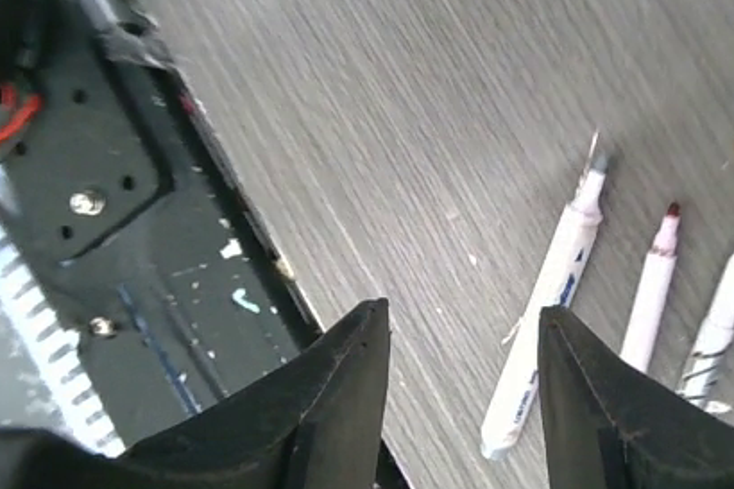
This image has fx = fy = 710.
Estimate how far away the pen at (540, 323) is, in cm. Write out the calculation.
Actual size ≈ 11.2 cm
Edges: (490, 457), (605, 156)
Size in the image = √((605 - 490)² + (457 - 156)²) = 322 px
Depth = focal length · actual size / size in the image = 710 · 11.2 / 322 = 24.7 cm
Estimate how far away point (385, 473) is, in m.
0.274
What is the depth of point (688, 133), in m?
0.218
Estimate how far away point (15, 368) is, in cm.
31.9
